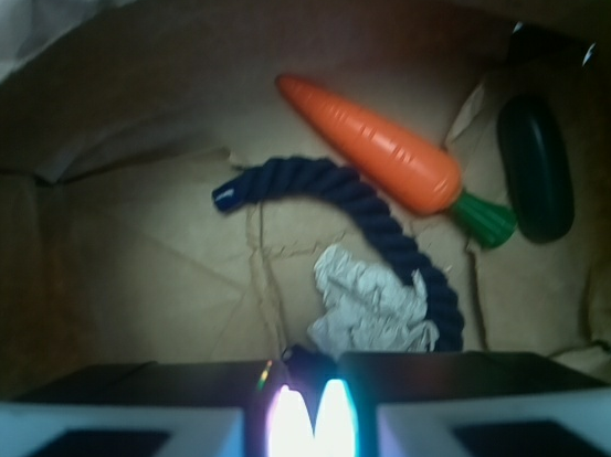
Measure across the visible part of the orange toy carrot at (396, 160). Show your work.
Actual size ≈ 13.3 cm
Opposite edges: (277, 81), (510, 236)
Apparent size = √((510 − 277)² + (236 − 81)²) = 280 px
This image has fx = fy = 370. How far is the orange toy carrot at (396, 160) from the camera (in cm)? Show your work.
Depth = focal length × actual size / apparent size = 370 × 13.3 / 280 = 17.6 cm
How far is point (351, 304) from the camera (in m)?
0.181
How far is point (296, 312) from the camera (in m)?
0.186
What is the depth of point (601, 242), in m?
0.180
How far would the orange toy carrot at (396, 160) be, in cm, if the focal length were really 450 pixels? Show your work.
Depth = focal length × actual size / apparent size = 450 × 13.3 / 280 = 21.4 cm
